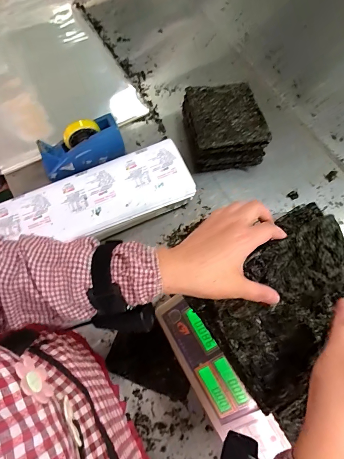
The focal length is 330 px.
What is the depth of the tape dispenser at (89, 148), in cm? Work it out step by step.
Endpoints: (42, 163), (120, 133)
Physical size ≈ 21.0 cm
Apparent size = sqrt((120 - 42)^2 + (163 - 133)^2) = 84 px
Depth = focal length * physical size / apparent size = 330 * 21.0 / 84 = 82.5 cm
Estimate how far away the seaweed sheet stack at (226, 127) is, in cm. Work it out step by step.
Endpoints: (184, 127), (268, 127)
Physical size ≈ 22.3 cm
Apparent size = 268 - 184 = 84 px
Depth = focal length * physical size / apparent size = 330 * 22.3 / 84 = 87.6 cm
